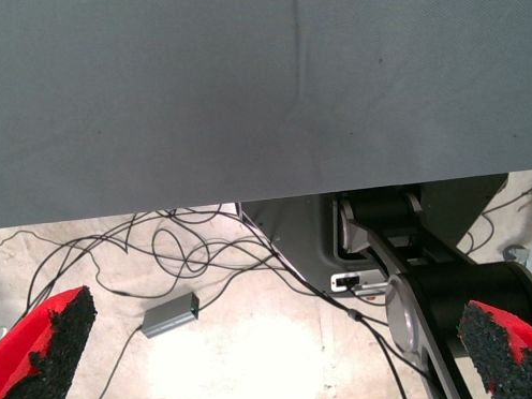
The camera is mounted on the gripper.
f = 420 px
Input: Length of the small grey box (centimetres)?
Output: about 21cm
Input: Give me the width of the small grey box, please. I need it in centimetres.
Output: about 9cm
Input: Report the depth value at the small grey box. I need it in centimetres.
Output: about 144cm
